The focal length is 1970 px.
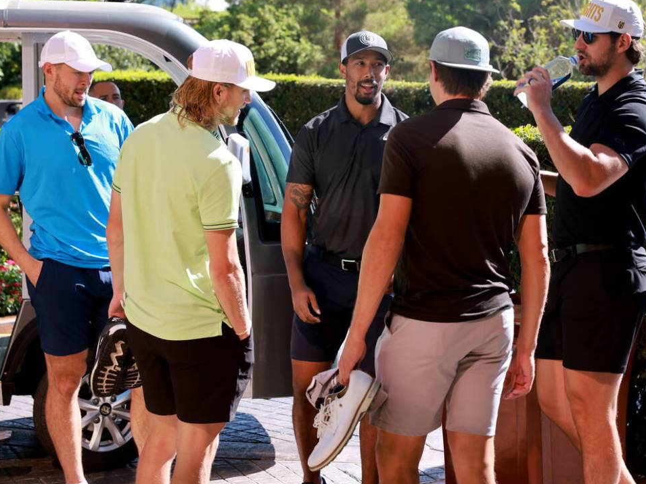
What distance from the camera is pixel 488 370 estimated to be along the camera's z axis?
22.1 ft

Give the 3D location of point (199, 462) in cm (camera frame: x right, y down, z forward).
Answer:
(-43, 77, 689)

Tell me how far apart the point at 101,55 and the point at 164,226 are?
3997 cm

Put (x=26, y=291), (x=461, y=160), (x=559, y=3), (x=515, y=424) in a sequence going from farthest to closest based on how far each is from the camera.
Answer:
1. (x=559, y=3)
2. (x=26, y=291)
3. (x=515, y=424)
4. (x=461, y=160)

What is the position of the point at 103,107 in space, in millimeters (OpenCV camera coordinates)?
(-1037, -635, 9337)

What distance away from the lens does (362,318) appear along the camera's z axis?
262 inches

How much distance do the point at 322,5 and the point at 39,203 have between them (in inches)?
2302

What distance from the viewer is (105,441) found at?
10340mm

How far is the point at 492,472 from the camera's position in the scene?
22.2 ft

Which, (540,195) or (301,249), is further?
(301,249)

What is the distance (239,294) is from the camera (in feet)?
22.1

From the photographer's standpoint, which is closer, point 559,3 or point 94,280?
point 94,280

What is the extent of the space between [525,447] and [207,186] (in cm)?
248

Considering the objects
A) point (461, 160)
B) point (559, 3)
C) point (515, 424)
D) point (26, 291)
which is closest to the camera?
point (461, 160)

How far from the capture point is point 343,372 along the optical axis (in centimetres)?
682

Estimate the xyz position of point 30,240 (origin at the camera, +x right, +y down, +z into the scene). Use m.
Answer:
(-1.44, -0.01, 9.73)

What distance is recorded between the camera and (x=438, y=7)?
67750mm

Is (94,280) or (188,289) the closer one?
(188,289)

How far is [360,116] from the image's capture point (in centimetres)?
895

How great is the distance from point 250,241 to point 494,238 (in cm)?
373

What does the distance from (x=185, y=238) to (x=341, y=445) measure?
888 mm

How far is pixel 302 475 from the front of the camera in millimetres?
10258

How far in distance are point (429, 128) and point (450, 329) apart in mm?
679
